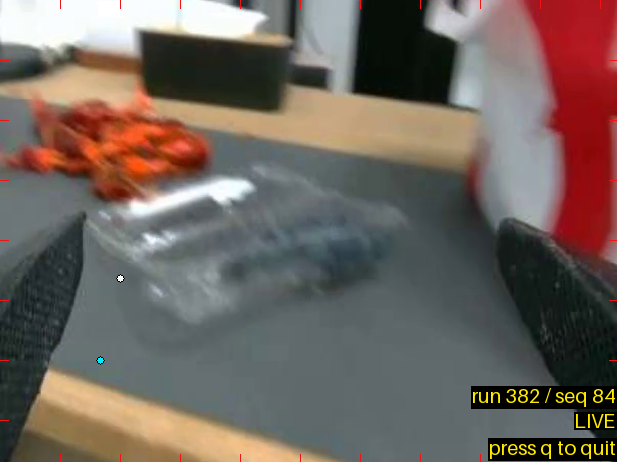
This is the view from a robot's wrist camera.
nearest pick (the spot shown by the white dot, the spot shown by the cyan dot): The spot shown by the cyan dot.
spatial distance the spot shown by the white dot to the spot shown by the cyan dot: 8 cm.
